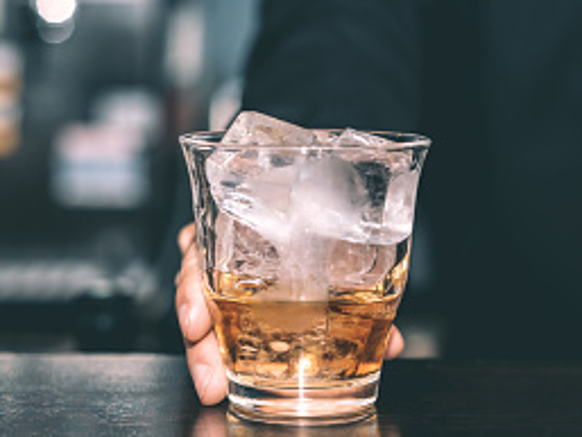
> Which object is bigger overall: the glass rim or the glass base?
the glass rim
> Please check if the ice cube at (259, 173)'s width goes beyond 0.6 inches.
yes
